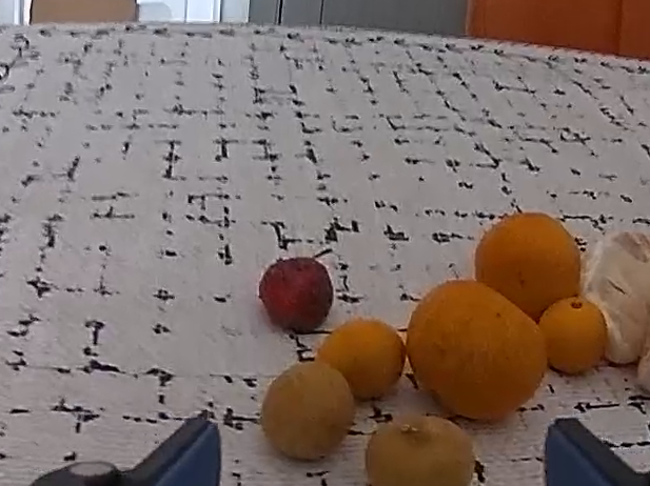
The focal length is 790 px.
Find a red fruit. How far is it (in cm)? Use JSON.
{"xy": [295, 292], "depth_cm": 25.4}
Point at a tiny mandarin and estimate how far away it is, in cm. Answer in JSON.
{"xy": [573, 332], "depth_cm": 25.3}
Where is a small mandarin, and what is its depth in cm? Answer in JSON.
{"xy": [360, 356], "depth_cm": 22.7}
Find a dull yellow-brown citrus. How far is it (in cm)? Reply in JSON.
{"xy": [418, 465], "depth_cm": 19.3}
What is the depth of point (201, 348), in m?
0.24
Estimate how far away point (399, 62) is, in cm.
52.0
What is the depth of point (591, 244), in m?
0.34
